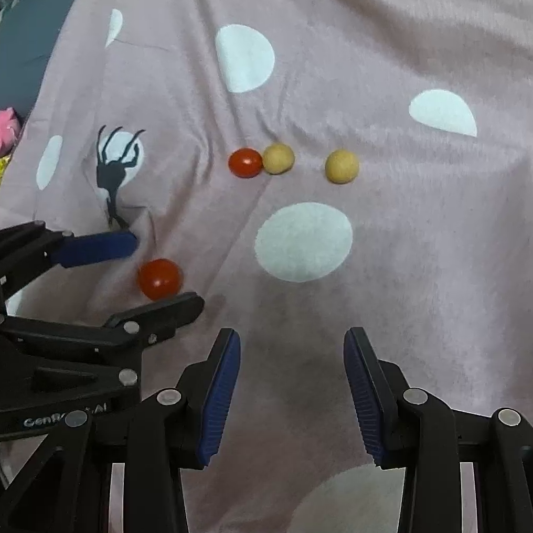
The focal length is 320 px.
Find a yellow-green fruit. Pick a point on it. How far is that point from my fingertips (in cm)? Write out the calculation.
Where the fingertips would meet: at (297, 341), depth ≈ 12.9 cm
Yellow-green fruit: at (277, 159), depth ≈ 26.3 cm
Ahead = object depth − fingertip depth = 26.3 − 12.9 = 13.4 cm
Right of the fingertips ≈ -1.6 cm
Down from the fingertips ≈ -11.5 cm
Total distance = √(ahead² + right² + down²) = √(13.4² + (-1.6)² + (-11.5)²) = 17.7 cm
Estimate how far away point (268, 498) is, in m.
0.112
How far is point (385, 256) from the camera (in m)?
0.208
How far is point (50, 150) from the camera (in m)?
0.306
